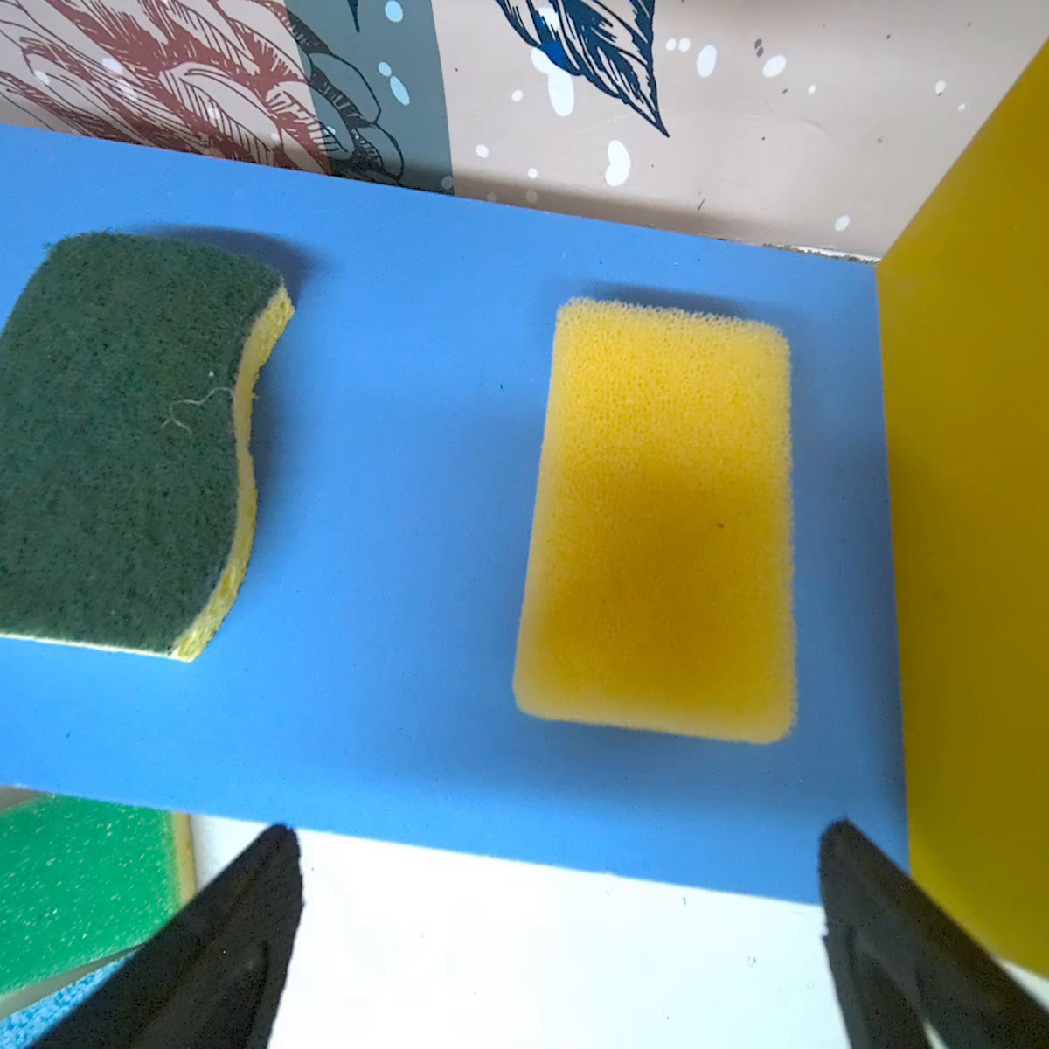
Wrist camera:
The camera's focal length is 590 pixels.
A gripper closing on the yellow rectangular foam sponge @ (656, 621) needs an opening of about 6.8 centimetres.
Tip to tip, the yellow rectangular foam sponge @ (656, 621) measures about 11.1 centimetres.
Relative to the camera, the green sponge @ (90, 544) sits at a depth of 14.7 centimetres.
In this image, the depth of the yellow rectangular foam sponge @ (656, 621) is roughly 14.7 centimetres.
